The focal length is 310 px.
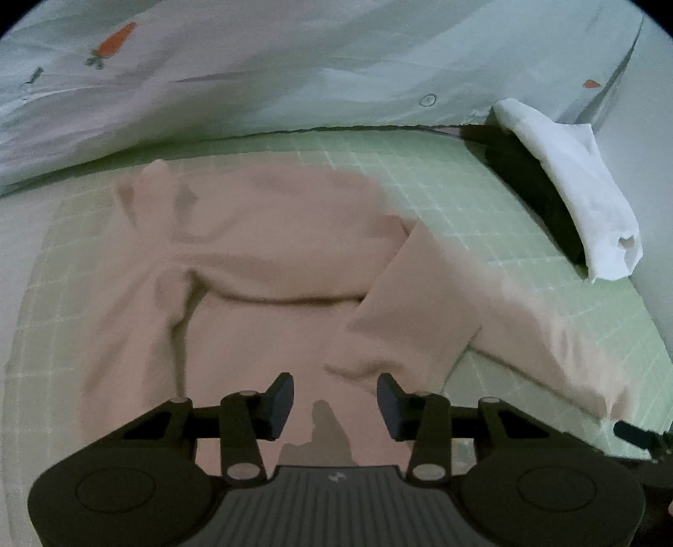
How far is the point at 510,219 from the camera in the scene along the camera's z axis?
377 mm

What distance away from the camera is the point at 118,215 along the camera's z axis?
0.258 meters

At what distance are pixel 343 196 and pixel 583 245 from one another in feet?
1.090

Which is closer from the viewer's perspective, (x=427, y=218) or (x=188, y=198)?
(x=188, y=198)

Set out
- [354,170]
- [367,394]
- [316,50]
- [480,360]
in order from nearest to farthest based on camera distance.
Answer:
[367,394] < [480,360] < [316,50] < [354,170]

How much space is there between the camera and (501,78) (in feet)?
1.147

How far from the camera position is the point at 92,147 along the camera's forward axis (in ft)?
0.860

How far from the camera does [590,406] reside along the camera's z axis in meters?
0.214

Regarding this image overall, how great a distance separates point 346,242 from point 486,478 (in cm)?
24.2

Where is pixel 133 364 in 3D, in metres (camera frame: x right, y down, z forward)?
(-0.139, 0.050, 0.176)

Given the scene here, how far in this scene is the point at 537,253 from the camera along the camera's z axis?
0.344 m

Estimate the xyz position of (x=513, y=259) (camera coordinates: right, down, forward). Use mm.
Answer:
(208, -38, 324)

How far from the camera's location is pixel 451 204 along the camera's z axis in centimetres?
36.5

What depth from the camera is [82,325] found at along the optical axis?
0.610 feet

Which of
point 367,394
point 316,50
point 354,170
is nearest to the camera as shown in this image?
point 367,394

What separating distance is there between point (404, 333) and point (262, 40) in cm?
32.3

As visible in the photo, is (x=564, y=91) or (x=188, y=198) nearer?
(x=188, y=198)

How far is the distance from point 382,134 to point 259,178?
9.78 inches

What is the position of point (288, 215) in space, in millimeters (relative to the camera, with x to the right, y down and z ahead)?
(-47, -73, 291)

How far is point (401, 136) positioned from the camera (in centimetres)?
46.7

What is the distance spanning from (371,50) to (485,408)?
376mm

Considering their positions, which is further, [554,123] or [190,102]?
[554,123]

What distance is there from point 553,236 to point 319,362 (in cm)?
40.1
